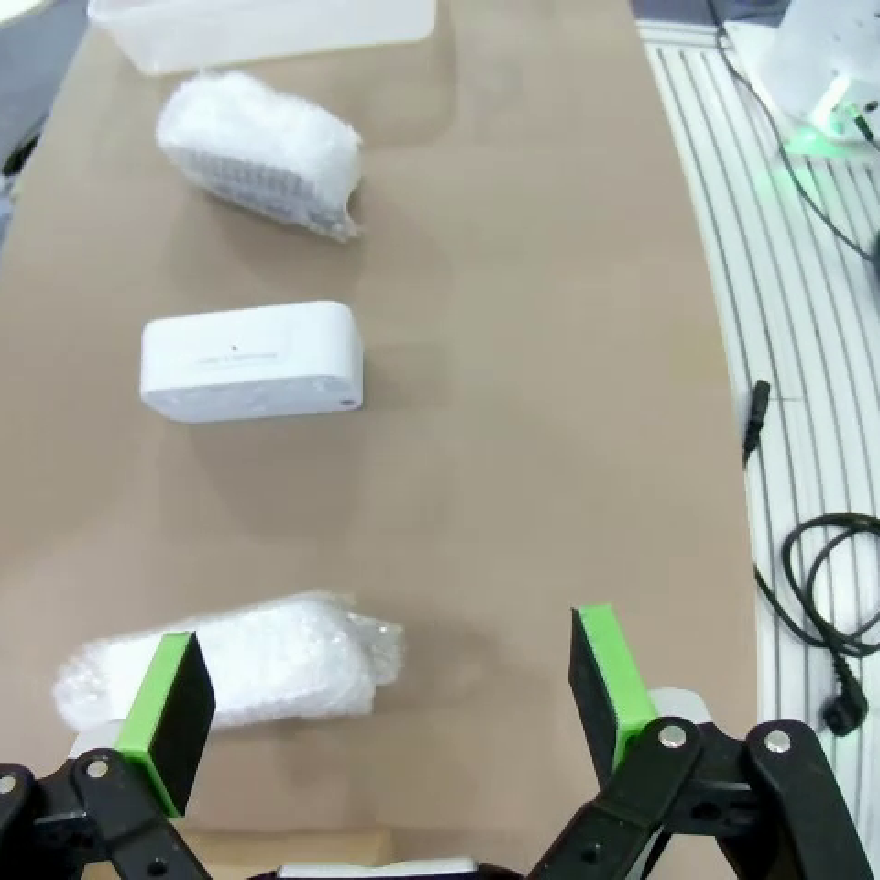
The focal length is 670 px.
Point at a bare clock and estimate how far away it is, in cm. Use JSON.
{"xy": [252, 360], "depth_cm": 38.0}
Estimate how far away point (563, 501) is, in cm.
40.6
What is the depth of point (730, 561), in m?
0.38
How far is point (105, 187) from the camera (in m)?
0.53
